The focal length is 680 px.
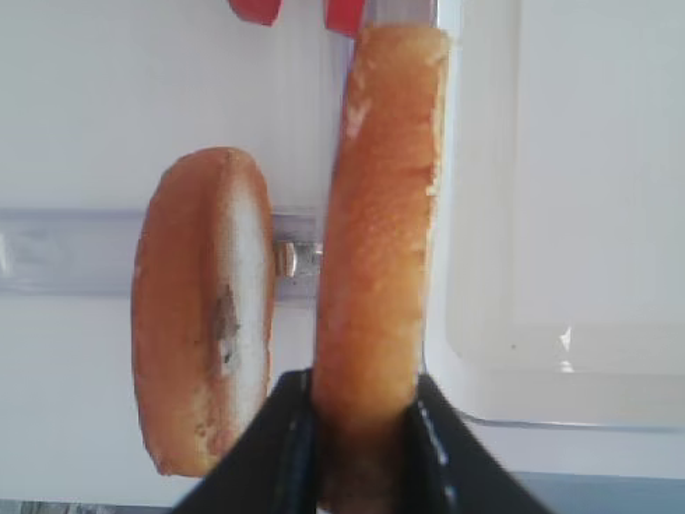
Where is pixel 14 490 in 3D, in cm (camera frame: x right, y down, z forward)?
(-14.0, 10.0, 29.9)

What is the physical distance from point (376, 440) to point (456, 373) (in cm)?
16.5

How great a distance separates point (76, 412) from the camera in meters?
0.284

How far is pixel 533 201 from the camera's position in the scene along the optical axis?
24.3 cm

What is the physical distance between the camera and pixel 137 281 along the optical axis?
0.533 ft

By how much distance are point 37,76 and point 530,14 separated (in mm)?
172

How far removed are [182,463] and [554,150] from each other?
0.157 meters

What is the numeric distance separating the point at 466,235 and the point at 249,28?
10.5cm

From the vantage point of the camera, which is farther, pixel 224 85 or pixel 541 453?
pixel 541 453

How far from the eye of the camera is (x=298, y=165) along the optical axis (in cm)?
24.5

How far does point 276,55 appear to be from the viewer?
234 mm

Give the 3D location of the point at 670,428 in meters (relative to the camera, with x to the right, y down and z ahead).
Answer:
(0.114, 0.060, 0.240)

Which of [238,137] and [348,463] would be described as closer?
[348,463]

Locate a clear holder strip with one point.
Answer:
(30, 247)

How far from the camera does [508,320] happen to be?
25.8cm

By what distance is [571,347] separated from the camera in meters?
0.260

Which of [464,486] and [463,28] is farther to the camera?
[463,28]

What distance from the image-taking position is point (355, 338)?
9.5 centimetres
